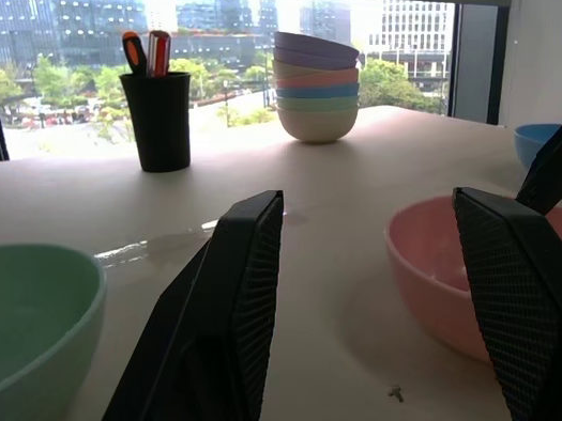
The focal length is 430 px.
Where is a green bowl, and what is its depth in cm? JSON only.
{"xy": [336, 103], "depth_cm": 62.0}
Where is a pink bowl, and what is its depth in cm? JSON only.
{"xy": [422, 234], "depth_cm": 28.5}
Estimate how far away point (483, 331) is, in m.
0.088
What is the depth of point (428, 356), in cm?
22.3
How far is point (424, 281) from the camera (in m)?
0.202
